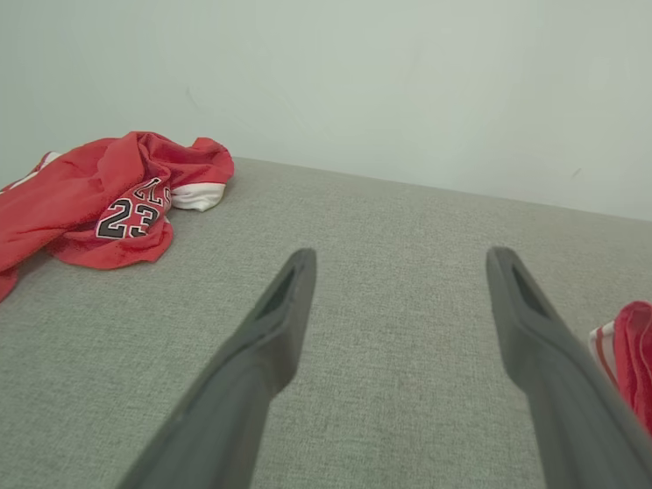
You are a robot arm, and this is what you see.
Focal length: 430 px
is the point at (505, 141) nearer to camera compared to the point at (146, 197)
No

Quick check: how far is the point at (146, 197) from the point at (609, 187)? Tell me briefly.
Looks like 621 mm.

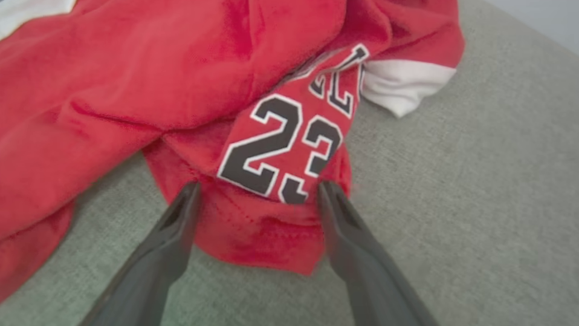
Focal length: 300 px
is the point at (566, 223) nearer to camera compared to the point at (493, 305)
No

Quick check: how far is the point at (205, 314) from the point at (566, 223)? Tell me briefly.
Looks like 152 mm.

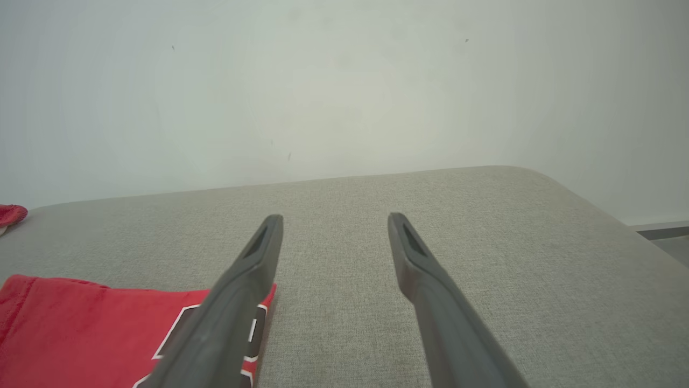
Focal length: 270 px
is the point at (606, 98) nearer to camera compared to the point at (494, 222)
No

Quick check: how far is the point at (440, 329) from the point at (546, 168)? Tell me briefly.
Looks like 730 mm.

